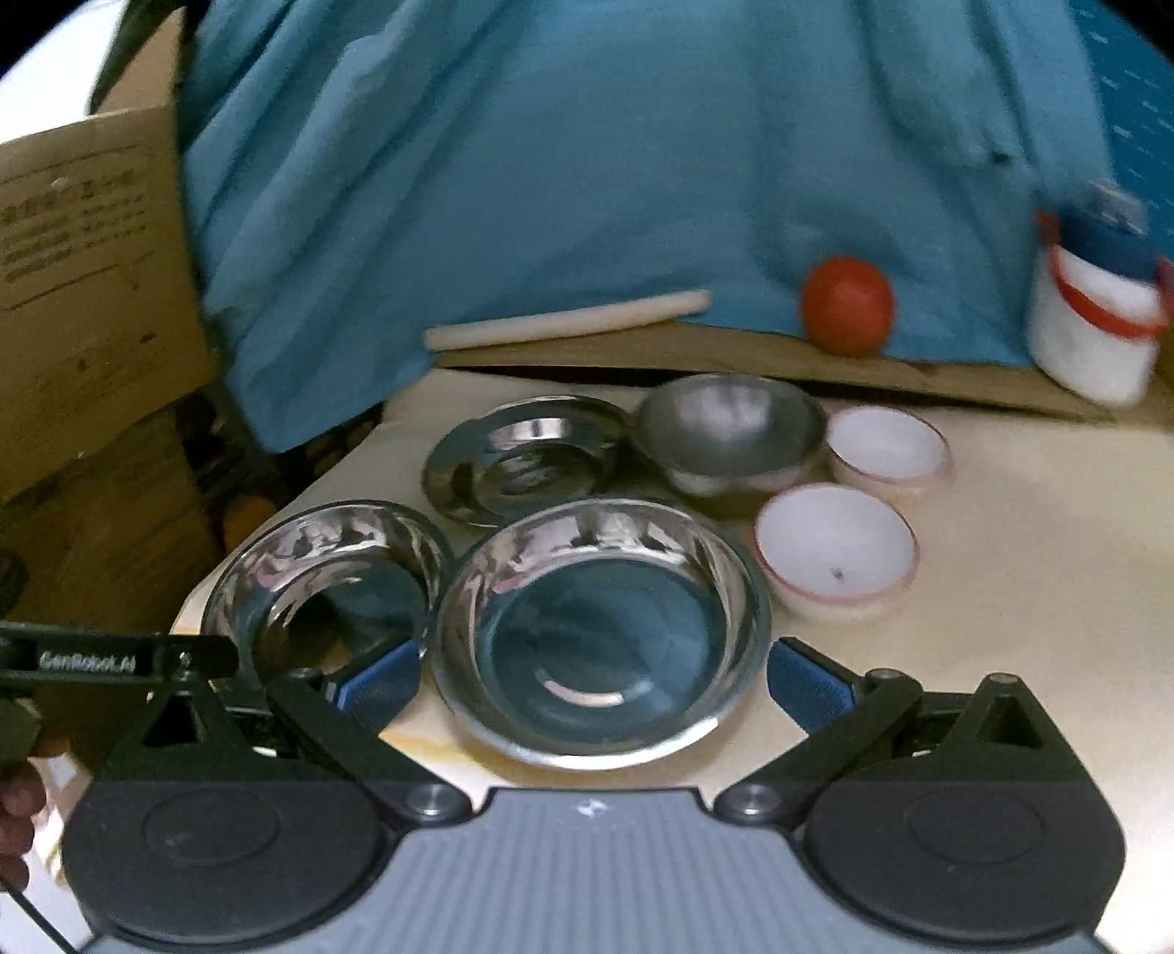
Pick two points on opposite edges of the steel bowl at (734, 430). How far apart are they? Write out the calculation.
True size ≈ 12.2 cm
Edges: (632, 440), (825, 429)
Size in the image = √((825 - 632)² + (440 - 429)²) = 193 px
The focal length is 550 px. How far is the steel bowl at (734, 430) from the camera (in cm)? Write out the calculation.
Depth = focal length × true size / size in the image = 550 × 12.2 / 193 = 34.8 cm
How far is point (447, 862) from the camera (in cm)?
4.4
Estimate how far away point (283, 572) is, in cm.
32.2
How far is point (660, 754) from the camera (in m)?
0.198
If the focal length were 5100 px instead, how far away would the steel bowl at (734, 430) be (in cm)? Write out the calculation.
Depth = focal length × true size / size in the image = 5100 × 12.2 / 193 = 322.4 cm
